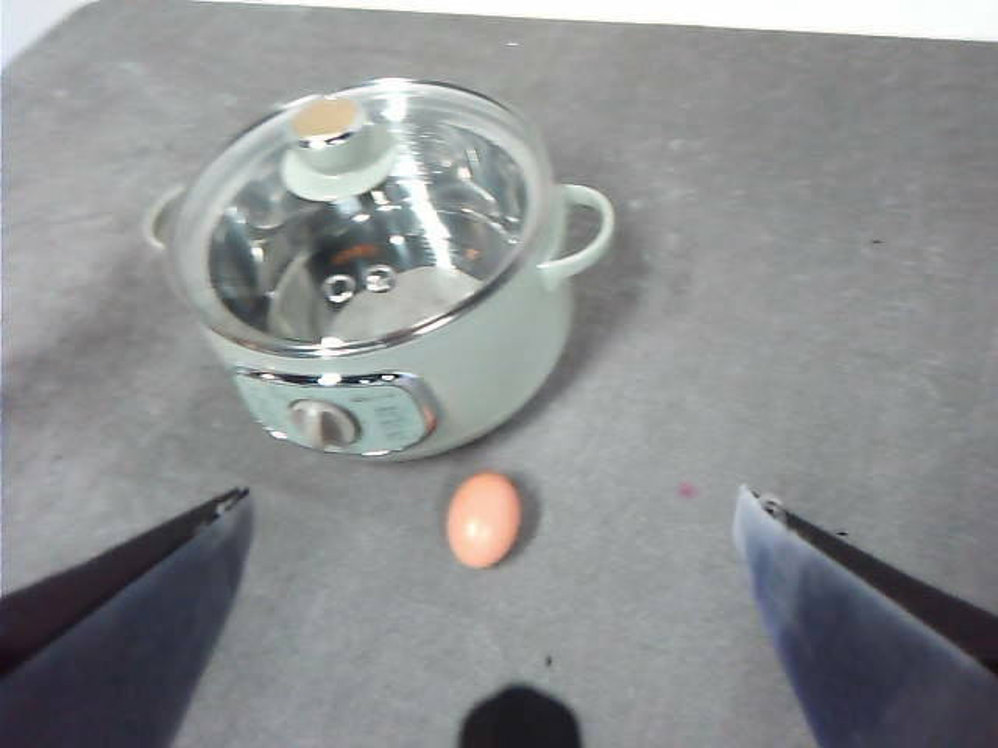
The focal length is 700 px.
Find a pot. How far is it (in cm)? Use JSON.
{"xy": [371, 268], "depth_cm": 53.3}
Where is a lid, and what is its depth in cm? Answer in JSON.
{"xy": [368, 211], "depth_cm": 50.2}
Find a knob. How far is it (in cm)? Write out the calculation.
Pixel: (328, 427)
Endpoints: (293, 424), (356, 424)
Span in pixels = 356 - 293 = 63 px
True span ≈ 3.6 cm
Distance from the camera = focal length * true span / span in pixels = 700 * 3.6 / 63 = 40.0 cm
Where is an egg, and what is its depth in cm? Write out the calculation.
Pixel: (484, 515)
Endpoints: (483, 472), (483, 566)
Span in pixels = 566 - 472 = 94 px
True span ≈ 5.5 cm
Distance from the camera = focal length * true span / span in pixels = 700 * 5.5 / 94 = 41.0 cm
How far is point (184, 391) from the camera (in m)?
0.536
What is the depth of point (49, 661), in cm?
7.6
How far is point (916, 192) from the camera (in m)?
0.550
